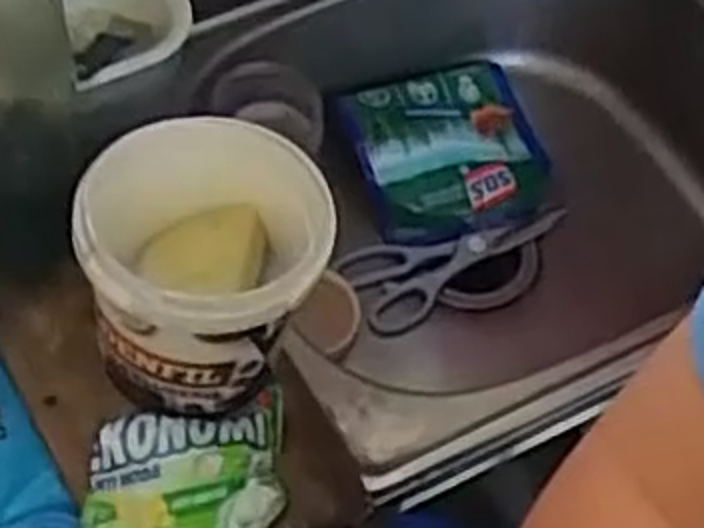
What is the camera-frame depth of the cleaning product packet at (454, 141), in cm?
101.3
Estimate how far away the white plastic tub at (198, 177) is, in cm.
68.0
